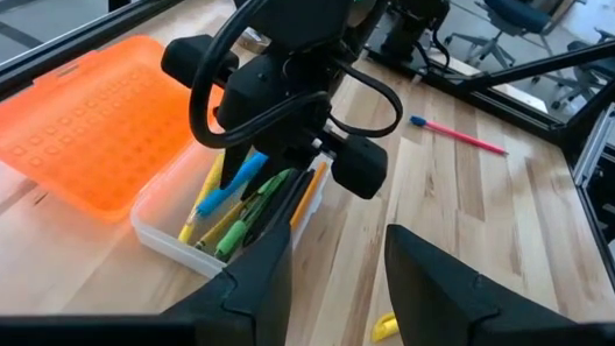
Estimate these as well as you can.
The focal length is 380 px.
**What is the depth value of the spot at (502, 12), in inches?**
122.4 inches, roughly.

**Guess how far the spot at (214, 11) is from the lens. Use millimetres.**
Depth: 637 millimetres.

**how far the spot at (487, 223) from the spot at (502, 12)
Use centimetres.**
My estimate is 327.7 centimetres.

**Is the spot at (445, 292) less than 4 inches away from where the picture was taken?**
yes

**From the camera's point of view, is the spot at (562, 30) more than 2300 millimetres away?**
yes

